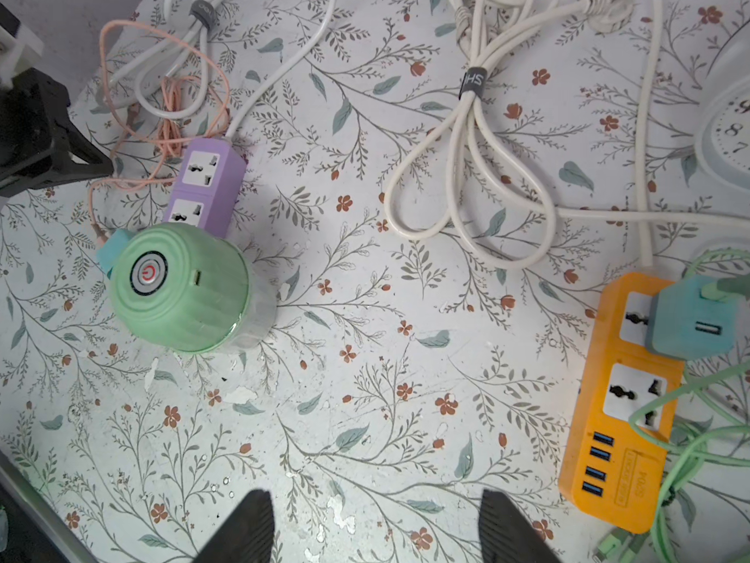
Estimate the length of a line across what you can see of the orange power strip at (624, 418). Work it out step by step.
Actual size ≈ 15.8 cm
Endpoints: (602, 519), (657, 278)
Size in pixels = √((657 − 602)² + (519 − 278)²) = 247 px
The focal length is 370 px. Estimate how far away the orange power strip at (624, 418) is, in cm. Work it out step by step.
Distance = focal length × actual size ÷ size in pixels = 370 × 15.8 ÷ 247 = 23.7 cm
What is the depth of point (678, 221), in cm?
28.0
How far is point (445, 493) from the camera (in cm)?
28.6
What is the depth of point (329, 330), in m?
0.33
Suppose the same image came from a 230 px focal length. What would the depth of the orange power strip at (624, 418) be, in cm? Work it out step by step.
Distance = focal length × actual size ÷ size in pixels = 230 × 15.8 ÷ 247 = 14.7 cm
